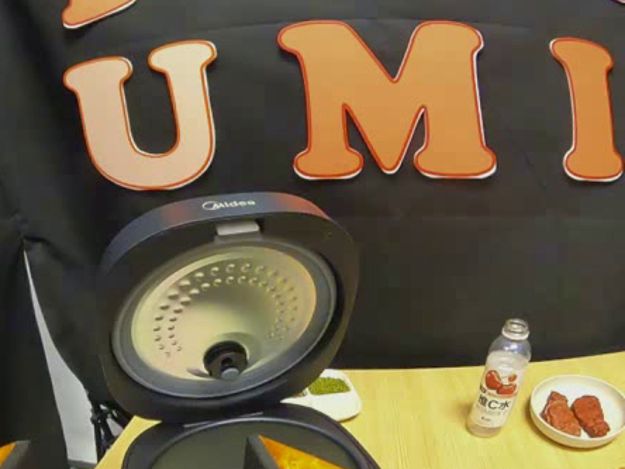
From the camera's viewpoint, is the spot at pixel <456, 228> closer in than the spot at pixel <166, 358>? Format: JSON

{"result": false}

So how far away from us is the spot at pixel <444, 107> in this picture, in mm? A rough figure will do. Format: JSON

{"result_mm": 714}

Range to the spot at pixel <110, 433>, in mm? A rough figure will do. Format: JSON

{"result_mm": 1097}

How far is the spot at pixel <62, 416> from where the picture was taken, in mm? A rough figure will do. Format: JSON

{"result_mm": 1054}

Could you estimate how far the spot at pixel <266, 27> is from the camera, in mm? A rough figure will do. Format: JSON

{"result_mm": 713}

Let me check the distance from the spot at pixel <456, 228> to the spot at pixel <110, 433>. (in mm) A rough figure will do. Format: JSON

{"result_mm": 1103}

